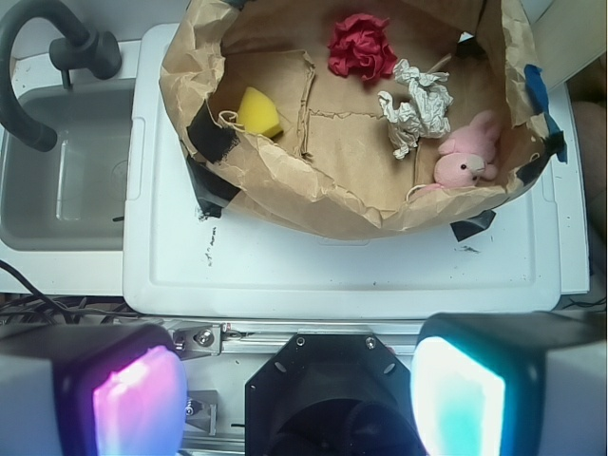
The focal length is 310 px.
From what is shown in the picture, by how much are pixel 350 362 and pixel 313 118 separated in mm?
222

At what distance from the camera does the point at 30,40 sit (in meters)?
0.33

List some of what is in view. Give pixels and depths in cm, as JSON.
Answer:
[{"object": "red wad", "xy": [363, 47], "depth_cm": 25.8}, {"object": "white board", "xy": [332, 276], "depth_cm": 28.5}, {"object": "brown paper bag", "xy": [313, 203], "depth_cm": 16.9}, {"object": "white paper", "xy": [419, 105], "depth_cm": 24.7}, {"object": "pink plush bunny", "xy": [465, 158], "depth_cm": 25.2}, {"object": "black faucet", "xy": [85, 54], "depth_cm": 29.7}]

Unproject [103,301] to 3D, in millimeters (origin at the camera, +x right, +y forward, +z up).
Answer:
(-193, 317, -72)

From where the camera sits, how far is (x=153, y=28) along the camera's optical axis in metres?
0.32

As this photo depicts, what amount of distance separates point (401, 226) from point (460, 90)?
0.682ft

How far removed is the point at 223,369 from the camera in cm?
29.2

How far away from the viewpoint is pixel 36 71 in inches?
13.50

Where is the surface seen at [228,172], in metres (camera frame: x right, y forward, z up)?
(-0.036, 0.186, 0.036)

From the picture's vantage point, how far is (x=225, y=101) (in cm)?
30.0

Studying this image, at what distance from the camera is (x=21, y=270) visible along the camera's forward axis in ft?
1.06

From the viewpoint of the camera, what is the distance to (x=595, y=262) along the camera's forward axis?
28.3 centimetres

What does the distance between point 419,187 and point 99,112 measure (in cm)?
35.3

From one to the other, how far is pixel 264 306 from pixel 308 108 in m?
0.19

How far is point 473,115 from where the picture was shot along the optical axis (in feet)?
0.91

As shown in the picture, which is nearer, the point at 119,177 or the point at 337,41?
the point at 337,41
